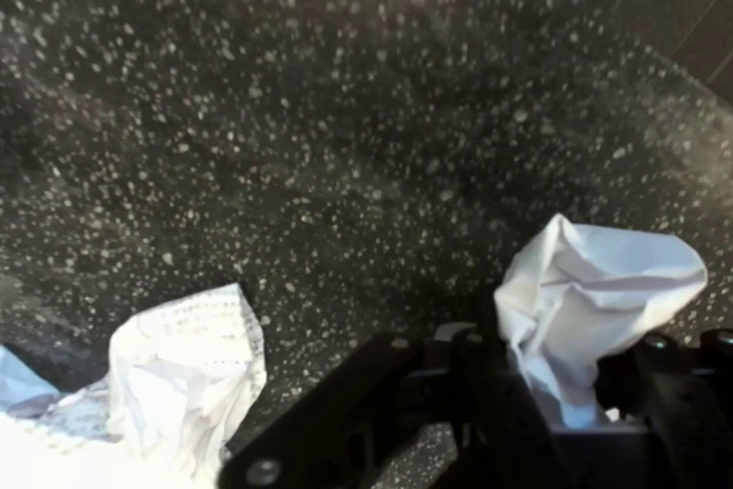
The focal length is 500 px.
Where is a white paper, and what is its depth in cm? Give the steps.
Pixel: (600, 282)
Edges: (514, 257), (633, 343)
Apparent span = sqrt((633 - 514)^2 + (343 - 257)^2) = 147 px
True span: about 3.9 cm
Depth = focal length * true span / apparent span = 500 * 3.9 / 147 = 13.3 cm
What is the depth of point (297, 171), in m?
0.156
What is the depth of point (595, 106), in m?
0.140
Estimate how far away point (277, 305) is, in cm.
17.9
